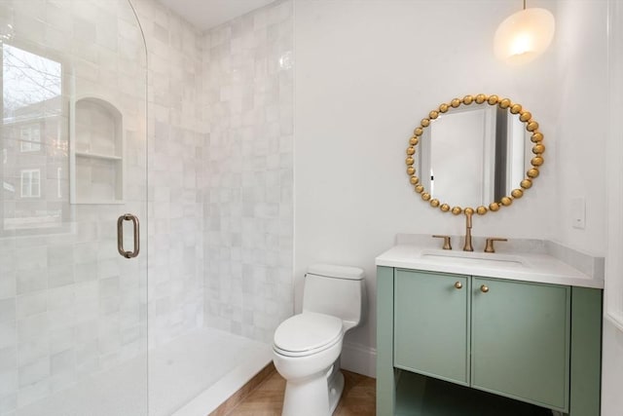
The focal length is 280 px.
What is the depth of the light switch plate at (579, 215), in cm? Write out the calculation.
Edges: (579, 197), (579, 229)
Real size ~ 13.1 cm
Size in pixels = 229 - 197 = 32 px
Depth = focal length * real size / size in pixels = 280 * 13.1 / 32 = 114.6 cm
